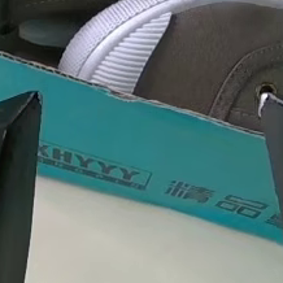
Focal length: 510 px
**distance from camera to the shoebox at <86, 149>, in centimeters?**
18.6 centimeters

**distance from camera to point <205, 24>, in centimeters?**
17.9 centimeters

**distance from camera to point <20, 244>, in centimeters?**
8.0 centimeters

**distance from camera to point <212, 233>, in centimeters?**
22.3 centimeters

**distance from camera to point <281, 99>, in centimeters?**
10.1 centimeters

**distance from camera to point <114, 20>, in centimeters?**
18.0 centimeters

